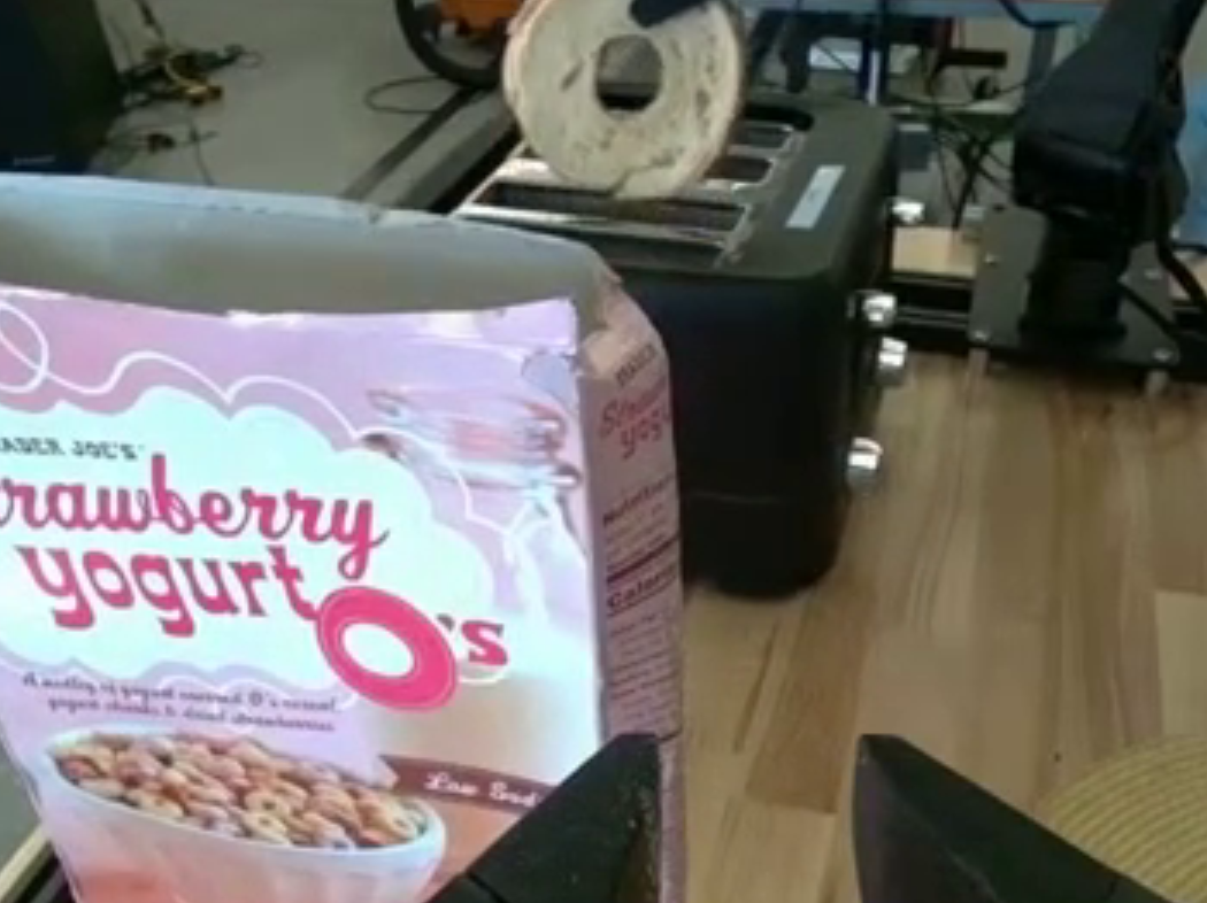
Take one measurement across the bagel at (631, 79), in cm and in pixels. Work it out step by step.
Real size ~ 10.7 cm
Endpoints: (505, 79), (743, 79)
Size in the image = 743 - 505 = 238 px
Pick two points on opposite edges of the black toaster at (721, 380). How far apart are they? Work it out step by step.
Real size ~ 19.6 cm
Endpoints: (681, 196), (767, 593)
Size in the image = sqrt((767 - 681)**2 + (593 - 196)**2) = 406 px
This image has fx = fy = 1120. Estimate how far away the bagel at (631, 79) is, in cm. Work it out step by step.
Distance = focal length * real size / size in the image = 1120 * 10.7 / 238 = 50.4 cm
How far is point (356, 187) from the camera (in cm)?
316.9
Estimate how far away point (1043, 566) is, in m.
0.576
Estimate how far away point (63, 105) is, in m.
3.263
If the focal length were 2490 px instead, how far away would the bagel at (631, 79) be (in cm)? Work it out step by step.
Distance = focal length * real size / size in the image = 2490 * 10.7 / 238 = 111.9 cm
